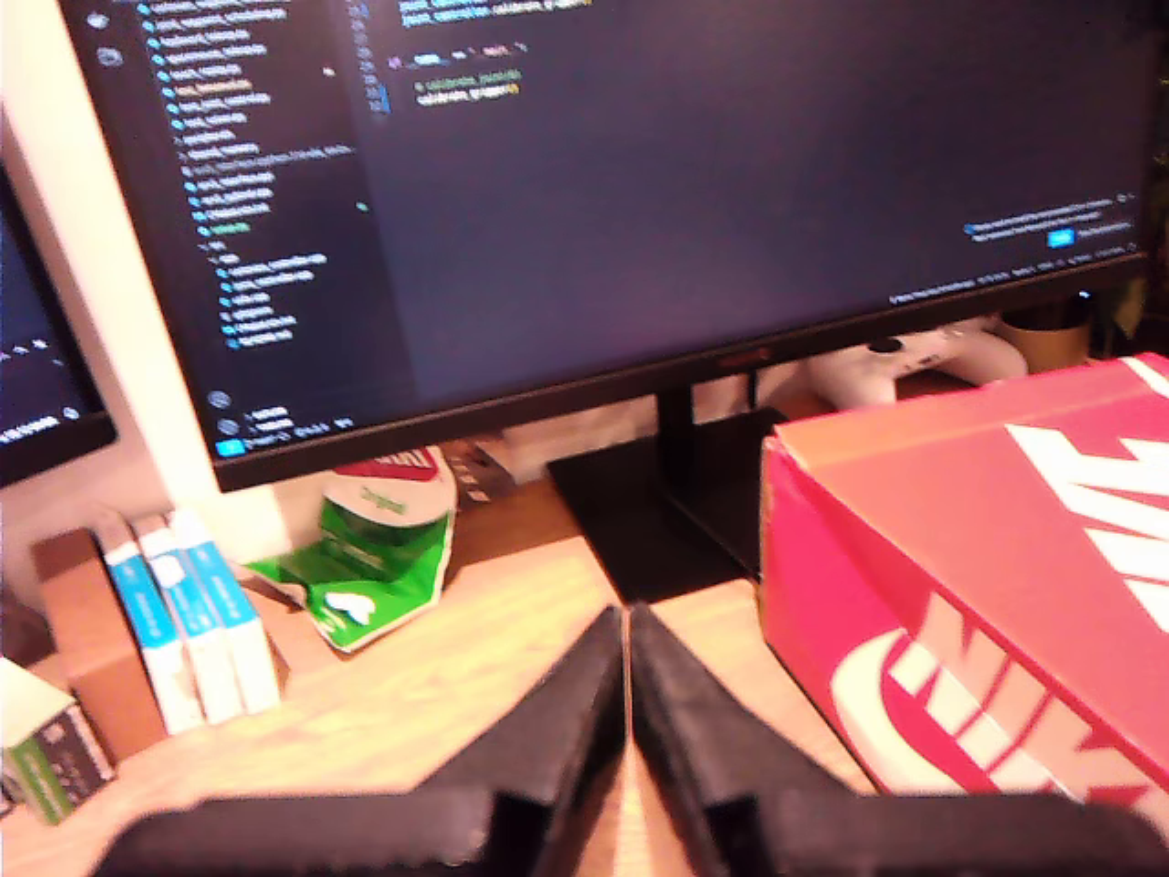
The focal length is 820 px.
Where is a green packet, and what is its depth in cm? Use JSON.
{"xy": [375, 538], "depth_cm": 52.1}
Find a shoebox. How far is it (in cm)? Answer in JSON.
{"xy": [987, 569], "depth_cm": 28.3}
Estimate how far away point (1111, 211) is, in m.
0.50
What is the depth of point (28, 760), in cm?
35.0
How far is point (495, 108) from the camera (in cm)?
37.5
